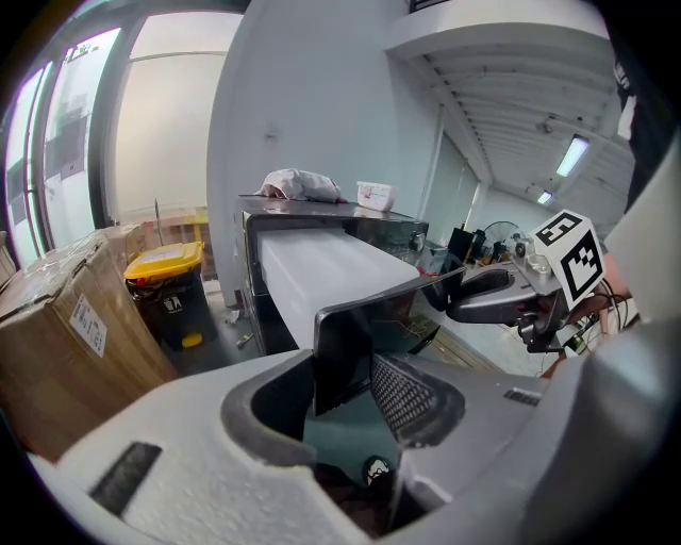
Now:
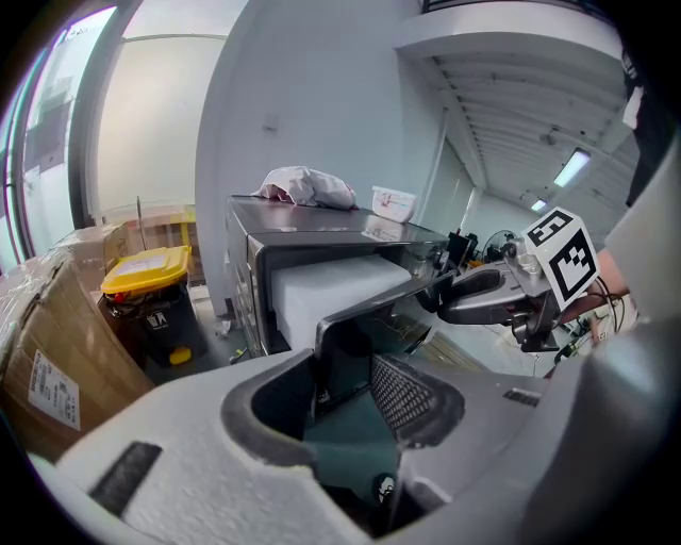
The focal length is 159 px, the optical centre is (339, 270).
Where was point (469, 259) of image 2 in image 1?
[477, 255]
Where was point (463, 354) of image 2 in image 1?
[466, 347]
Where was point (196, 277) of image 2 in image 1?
[208, 272]
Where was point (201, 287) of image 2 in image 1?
[213, 282]
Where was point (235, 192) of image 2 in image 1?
[242, 192]
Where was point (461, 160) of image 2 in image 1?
[463, 155]
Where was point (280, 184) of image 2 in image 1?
[275, 184]
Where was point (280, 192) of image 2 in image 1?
[276, 190]
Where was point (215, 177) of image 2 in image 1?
[224, 181]
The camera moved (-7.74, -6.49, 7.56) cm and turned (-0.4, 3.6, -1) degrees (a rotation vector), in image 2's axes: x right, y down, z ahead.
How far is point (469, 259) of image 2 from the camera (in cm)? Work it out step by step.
Match in image 1: (477, 255)
Lens distortion: too large to triangulate
Depth ≈ 424.2 cm
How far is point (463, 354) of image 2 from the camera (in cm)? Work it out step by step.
Match in image 1: (466, 347)
Lens distortion: too large to triangulate
Depth ≈ 124.7 cm
